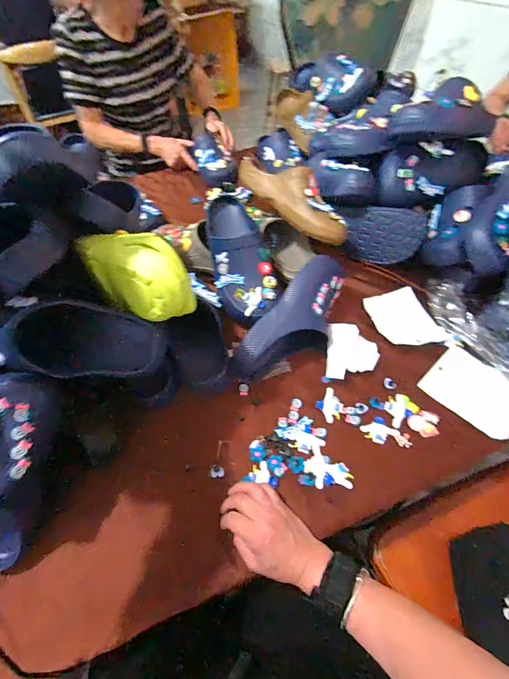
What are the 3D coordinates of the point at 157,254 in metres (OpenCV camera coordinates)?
(-0.118, -0.104, 0.398)

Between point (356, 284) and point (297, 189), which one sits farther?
point (356, 284)

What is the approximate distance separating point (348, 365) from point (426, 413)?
0.476ft

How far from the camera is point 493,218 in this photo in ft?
1.963

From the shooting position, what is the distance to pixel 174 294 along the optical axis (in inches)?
15.65

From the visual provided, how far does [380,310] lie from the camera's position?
65.8 cm

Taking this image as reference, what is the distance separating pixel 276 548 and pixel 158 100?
1.343 meters

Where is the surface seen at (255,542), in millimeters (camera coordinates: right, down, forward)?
(1, 251, 402)

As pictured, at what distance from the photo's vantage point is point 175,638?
1.351 feet

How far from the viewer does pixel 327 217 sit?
2.187 ft

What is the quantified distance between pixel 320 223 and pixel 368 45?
38.78 inches

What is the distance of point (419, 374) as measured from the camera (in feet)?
1.928

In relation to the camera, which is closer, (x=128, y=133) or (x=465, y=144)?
(x=465, y=144)

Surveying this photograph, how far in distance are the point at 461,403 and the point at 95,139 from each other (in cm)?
129.6

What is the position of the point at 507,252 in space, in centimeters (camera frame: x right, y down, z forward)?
(45.7, -15.6, 58.8)

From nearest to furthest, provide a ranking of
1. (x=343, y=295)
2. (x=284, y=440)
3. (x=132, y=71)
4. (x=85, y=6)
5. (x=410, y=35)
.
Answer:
1. (x=284, y=440)
2. (x=343, y=295)
3. (x=85, y=6)
4. (x=132, y=71)
5. (x=410, y=35)

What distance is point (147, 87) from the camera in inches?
42.42

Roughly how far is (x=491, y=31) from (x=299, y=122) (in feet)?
5.577

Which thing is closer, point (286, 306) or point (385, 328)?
point (286, 306)

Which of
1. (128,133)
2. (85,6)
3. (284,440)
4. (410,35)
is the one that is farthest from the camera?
(410,35)

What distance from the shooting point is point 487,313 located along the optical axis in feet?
1.991

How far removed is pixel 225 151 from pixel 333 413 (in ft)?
2.949

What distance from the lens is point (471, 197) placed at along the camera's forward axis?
0.643 m
